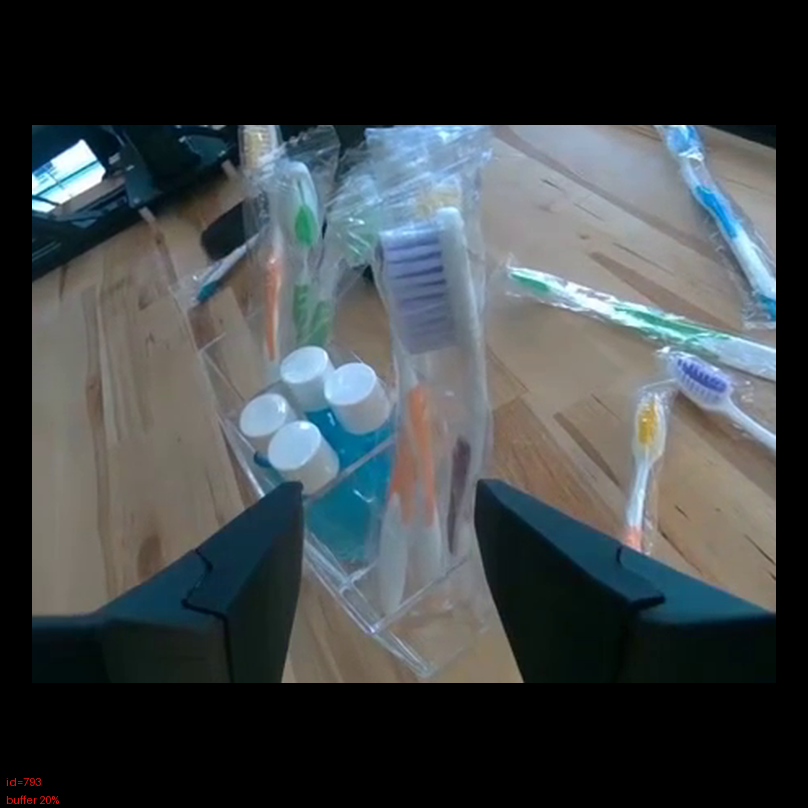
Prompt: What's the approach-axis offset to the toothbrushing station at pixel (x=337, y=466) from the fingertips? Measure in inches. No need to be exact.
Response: approx. 4 inches

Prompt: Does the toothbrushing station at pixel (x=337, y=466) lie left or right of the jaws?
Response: left

